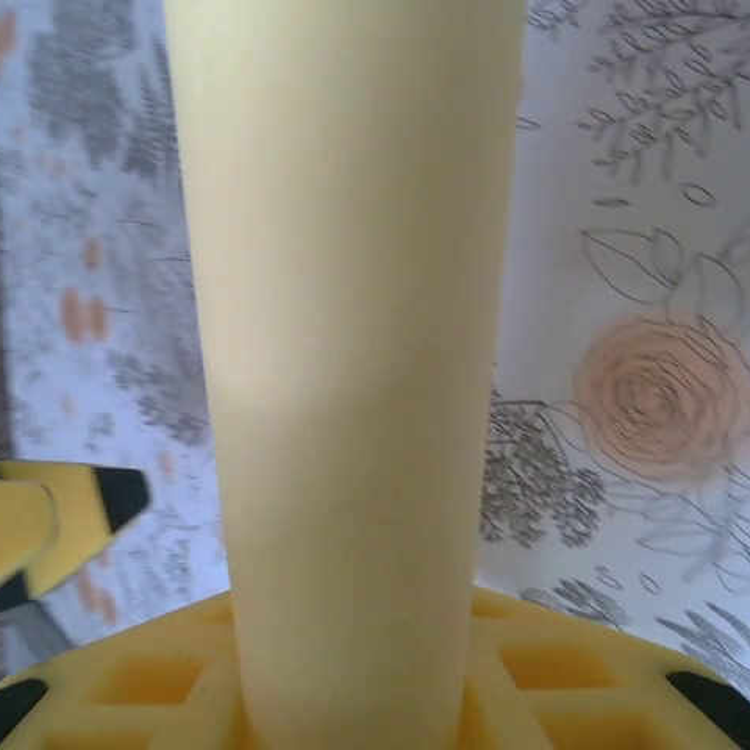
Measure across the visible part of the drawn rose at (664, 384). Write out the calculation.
Actual size ≈ 3.8 cm
Opposite edges: (652, 478), (673, 323)
Apparent size = √((673 − 652)² + (478 − 323)²) = 156 px
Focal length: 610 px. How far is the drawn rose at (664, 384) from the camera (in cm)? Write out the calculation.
Depth = focal length × actual size ÷ apparent size = 610 × 3.8 ÷ 156 = 14.9 cm
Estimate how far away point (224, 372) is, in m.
0.051
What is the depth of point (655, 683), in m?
0.060
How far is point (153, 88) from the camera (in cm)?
28.8
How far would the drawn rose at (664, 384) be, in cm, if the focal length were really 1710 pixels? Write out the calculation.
Depth = focal length × actual size ÷ apparent size = 1710 × 3.8 ÷ 156 = 41.7 cm
